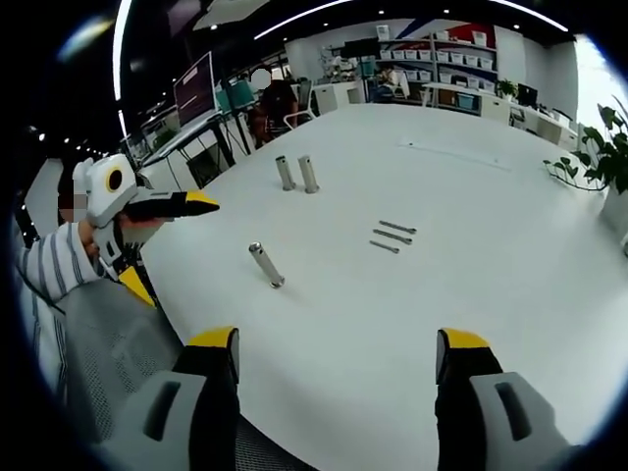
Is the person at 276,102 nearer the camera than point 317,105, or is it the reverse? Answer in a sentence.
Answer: Of the person at 276,102 and point 317,105, the one in front from the camera's view is the person at 276,102.
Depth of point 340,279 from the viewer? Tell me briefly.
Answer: The camera is separated from point 340,279 by 22.5 cm.
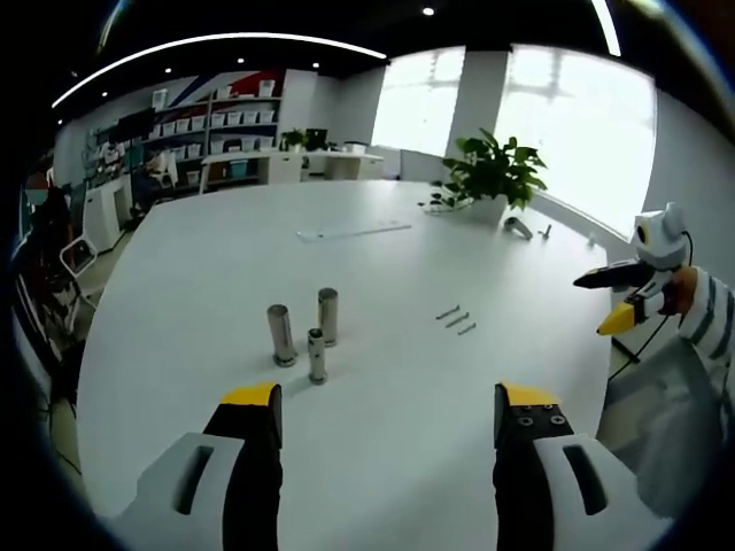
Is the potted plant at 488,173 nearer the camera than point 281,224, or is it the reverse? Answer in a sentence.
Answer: Of the potted plant at 488,173 and point 281,224, the one in front from the camera's view is point 281,224.
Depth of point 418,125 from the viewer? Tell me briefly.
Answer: The camera is separated from point 418,125 by 302.9 cm.
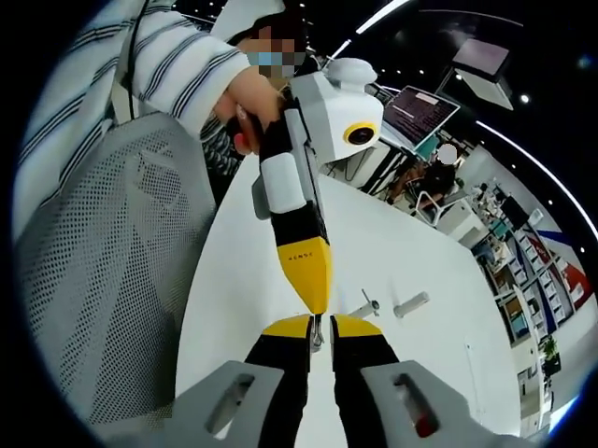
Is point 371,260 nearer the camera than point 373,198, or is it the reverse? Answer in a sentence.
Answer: Of point 371,260 and point 373,198, the one in front from the camera's view is point 371,260.
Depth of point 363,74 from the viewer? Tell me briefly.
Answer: The camera is separated from point 363,74 by 11.1 cm.
